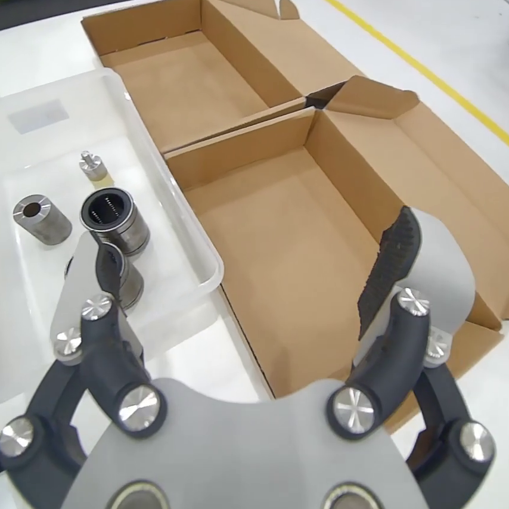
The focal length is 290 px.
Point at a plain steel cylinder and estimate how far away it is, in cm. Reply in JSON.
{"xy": [34, 213], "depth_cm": 30.4}
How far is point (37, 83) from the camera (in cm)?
45.0
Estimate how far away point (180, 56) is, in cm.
51.4
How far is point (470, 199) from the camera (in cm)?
44.5
